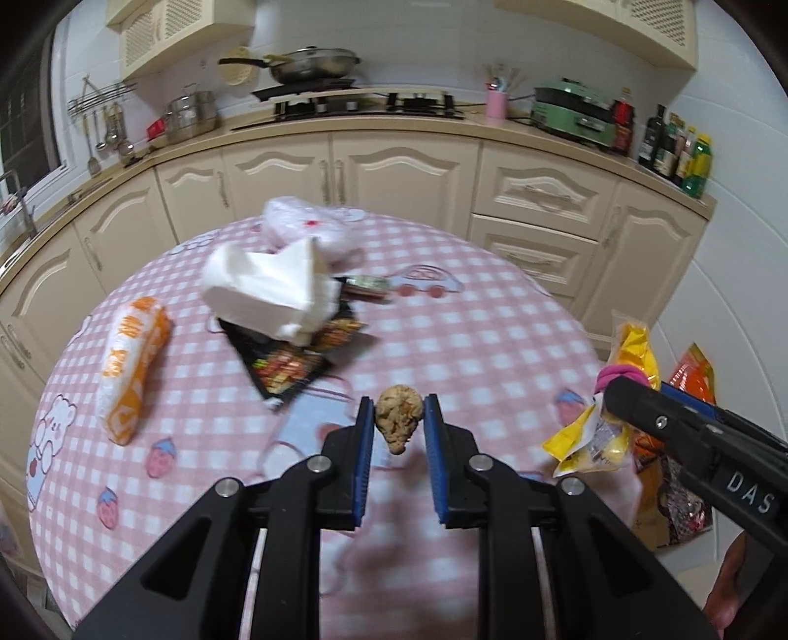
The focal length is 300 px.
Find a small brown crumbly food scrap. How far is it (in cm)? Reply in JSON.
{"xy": [398, 416], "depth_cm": 12.3}
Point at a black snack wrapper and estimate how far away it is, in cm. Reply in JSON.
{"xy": [291, 365], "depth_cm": 19.1}
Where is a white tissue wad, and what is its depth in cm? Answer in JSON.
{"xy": [269, 291], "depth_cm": 17.5}
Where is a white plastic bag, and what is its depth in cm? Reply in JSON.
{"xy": [306, 229], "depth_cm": 26.2}
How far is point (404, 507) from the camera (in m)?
0.137
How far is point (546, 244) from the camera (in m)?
0.798
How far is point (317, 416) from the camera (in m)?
0.175
